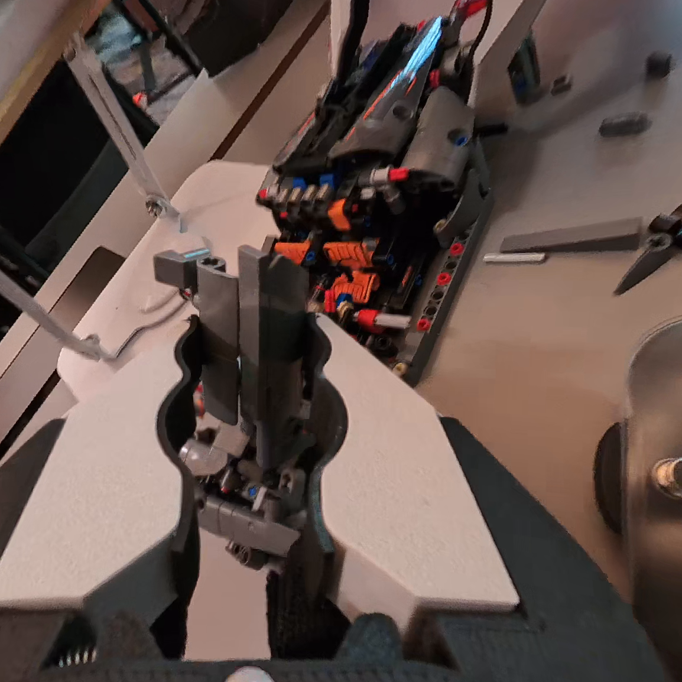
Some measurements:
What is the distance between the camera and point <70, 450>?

7.7 cm

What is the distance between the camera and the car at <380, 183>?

21.8 cm

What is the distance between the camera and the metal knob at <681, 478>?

14.0 cm

